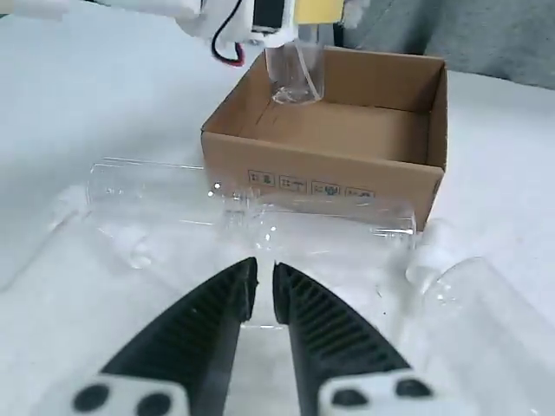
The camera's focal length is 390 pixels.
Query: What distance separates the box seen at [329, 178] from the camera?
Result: 27.8 centimetres
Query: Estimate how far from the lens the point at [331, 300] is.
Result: 11.4 centimetres
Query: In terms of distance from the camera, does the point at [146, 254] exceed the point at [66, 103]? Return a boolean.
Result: false
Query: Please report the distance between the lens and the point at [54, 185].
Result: 32.2 centimetres
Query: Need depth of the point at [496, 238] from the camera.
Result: 26.7 centimetres
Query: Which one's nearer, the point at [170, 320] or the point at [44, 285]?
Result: the point at [170, 320]
